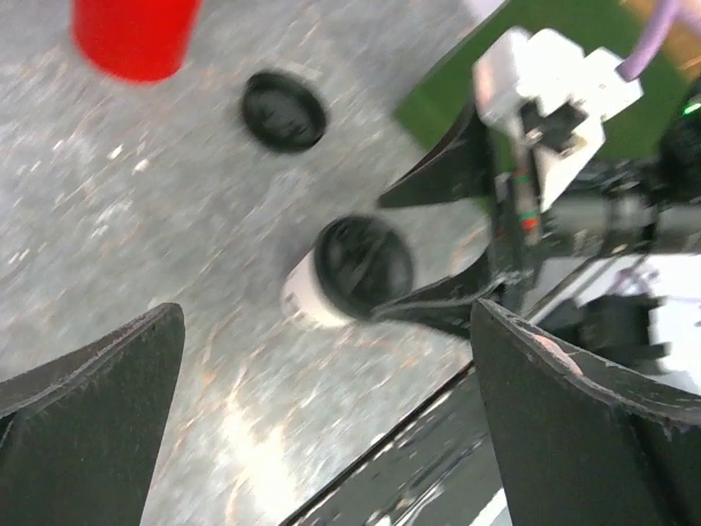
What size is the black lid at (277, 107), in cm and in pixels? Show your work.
Physical span ~ 9.1 cm
Edge pixels: (249, 79), (313, 144)
Apparent span = sqrt((313 - 249)**2 + (144 - 79)**2) = 91 px
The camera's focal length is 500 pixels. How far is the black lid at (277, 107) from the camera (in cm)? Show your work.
Depth = focal length * physical span / apparent span = 500 * 9.1 / 91 = 50.0 cm
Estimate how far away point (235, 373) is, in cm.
43.1
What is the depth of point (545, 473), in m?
0.098
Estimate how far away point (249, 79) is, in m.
0.495
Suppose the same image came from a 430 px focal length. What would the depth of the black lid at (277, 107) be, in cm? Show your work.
Depth = focal length * physical span / apparent span = 430 * 9.1 / 91 = 43.0 cm
